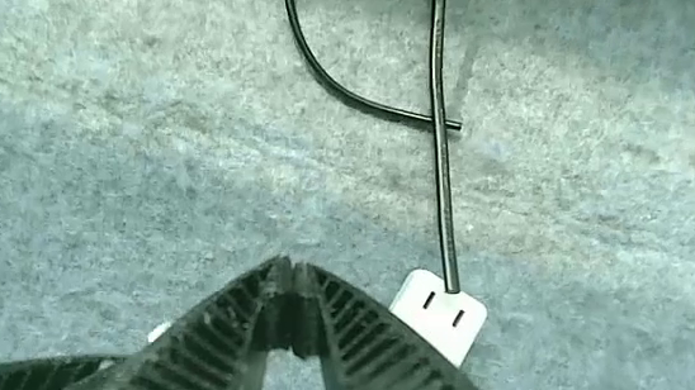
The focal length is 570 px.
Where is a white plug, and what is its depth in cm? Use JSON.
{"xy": [448, 320], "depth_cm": 20.4}
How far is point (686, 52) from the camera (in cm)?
24.0
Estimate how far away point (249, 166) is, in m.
0.227
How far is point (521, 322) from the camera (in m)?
0.223
